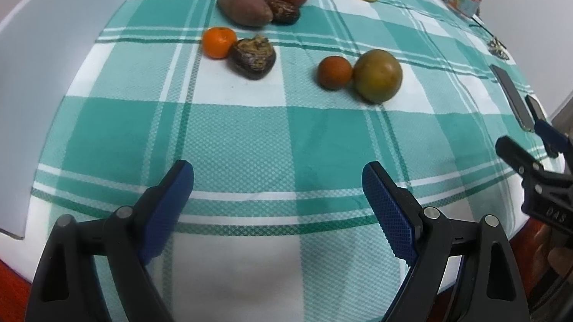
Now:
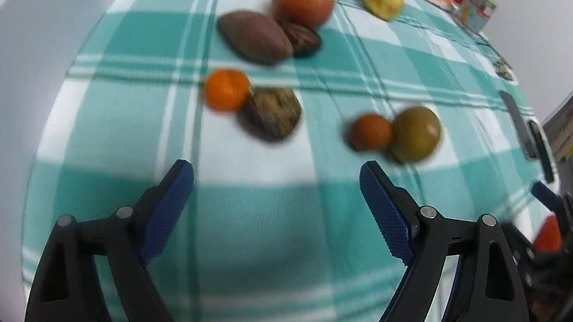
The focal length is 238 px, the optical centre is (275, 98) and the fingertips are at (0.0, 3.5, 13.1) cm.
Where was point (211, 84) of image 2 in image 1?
[207, 36]
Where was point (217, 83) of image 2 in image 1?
[211, 35]
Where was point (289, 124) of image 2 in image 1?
[264, 63]
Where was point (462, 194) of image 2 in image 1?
[438, 139]
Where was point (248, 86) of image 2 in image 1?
[235, 38]
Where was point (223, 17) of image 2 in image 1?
out of view
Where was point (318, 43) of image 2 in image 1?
[296, 12]
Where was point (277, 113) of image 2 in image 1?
[254, 53]
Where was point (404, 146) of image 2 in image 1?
[365, 81]
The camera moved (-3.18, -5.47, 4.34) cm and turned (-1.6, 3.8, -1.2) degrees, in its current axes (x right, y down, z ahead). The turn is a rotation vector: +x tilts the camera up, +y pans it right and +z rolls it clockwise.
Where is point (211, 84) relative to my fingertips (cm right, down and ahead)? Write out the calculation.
Match in image 1: (207, 36)
Lens distortion: too large to triangulate
Estimated depth ≈ 15.7 cm
Right of the camera ≈ -4.4 cm
Down from the camera ≈ -0.9 cm
Offset = (right, down, depth) − fingertips = (-4.4, -0.9, 15.7) − (0.0, 3.5, 13.1) = (-4.4, -4.4, 2.6) cm
Would the fingertips close on that exact spot? no
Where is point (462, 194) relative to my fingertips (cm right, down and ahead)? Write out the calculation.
Match in image 1: (438, 139)
Lens distortion: too large to triangulate
Estimated depth ≈ 16.3 cm
Right of the camera ≈ 18.1 cm
Down from the camera ≈ 9.4 cm
Offset = (right, down, depth) − fingertips = (18.1, 9.4, 16.3) − (0.0, 3.5, 13.1) = (18.1, 5.9, 3.2) cm
Would the fingertips close on that exact spot? no
